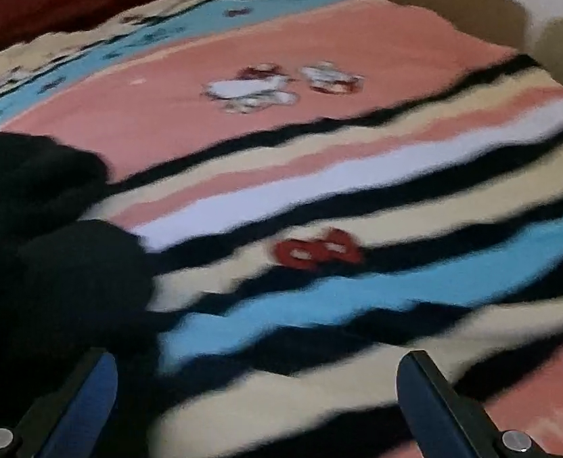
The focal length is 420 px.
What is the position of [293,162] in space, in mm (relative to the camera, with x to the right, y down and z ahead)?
(15, -81, 508)

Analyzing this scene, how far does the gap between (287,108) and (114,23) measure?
1.050m

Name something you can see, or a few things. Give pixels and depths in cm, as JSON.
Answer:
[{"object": "bedspread", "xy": [384, 200], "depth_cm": 41.9}]

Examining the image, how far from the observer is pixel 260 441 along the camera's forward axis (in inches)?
9.07

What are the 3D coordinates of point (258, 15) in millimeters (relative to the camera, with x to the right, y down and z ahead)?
(-57, -586, 1041)

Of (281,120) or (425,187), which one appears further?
(281,120)

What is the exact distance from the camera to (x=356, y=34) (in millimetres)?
798

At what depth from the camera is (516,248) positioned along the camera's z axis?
1.096ft

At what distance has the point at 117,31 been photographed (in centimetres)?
119.1

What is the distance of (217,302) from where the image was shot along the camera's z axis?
0.348 meters

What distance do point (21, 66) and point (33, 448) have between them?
156.3 cm

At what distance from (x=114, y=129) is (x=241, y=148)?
0.276 metres

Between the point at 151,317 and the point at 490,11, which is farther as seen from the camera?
the point at 490,11

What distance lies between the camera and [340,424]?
0.231 metres

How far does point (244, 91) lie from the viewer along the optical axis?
69.5 centimetres

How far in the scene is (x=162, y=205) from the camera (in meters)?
0.491

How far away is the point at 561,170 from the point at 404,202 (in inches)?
7.45

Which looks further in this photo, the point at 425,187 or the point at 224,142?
the point at 224,142
